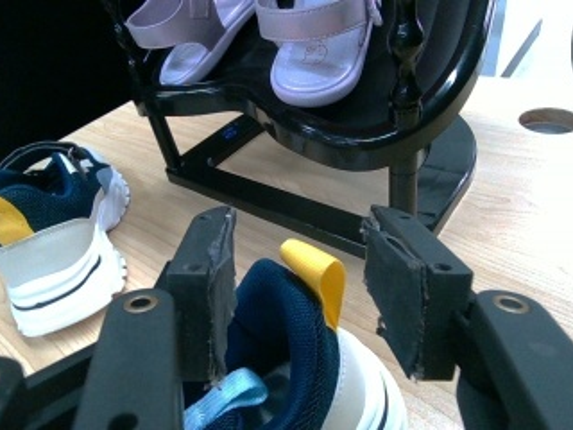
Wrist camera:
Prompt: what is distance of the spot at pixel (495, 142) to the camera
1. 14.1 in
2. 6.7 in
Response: 1.

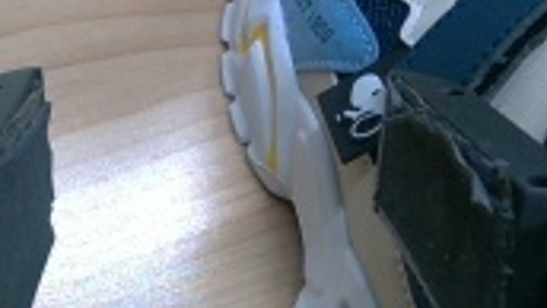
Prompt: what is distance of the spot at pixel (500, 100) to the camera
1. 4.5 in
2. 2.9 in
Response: 1.

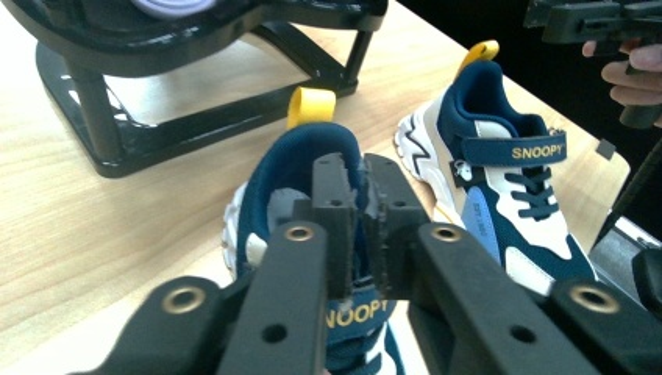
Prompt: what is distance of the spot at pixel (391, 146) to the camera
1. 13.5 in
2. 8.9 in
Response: 1.

